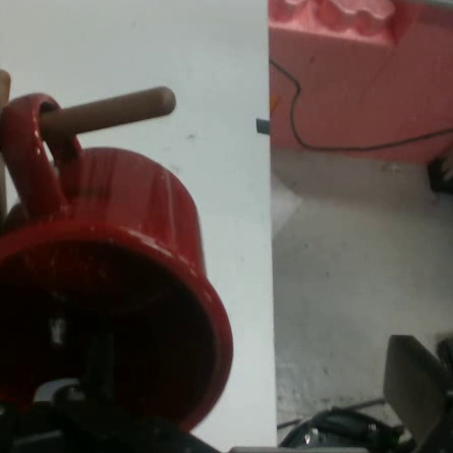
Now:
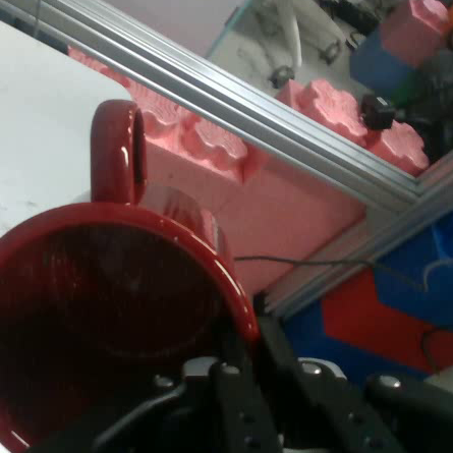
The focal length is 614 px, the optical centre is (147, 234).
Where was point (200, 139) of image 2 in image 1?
[337, 9]
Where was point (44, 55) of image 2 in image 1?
out of view
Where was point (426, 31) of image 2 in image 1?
out of view
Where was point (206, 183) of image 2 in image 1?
[353, 56]
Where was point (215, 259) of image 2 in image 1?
moved
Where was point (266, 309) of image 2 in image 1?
[445, 177]
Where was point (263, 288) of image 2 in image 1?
[437, 155]
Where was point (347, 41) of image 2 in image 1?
out of view
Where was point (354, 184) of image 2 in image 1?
out of view
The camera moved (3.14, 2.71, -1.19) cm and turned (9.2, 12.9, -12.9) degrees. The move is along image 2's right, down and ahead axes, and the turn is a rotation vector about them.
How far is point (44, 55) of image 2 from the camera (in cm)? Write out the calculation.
Same point in image 1: out of view, so can't triangulate
Estimated depth ≈ 70.6 cm
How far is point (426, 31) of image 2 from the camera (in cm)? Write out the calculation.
Same point in image 1: out of view, so can't triangulate
Estimated depth ≈ 237.4 cm
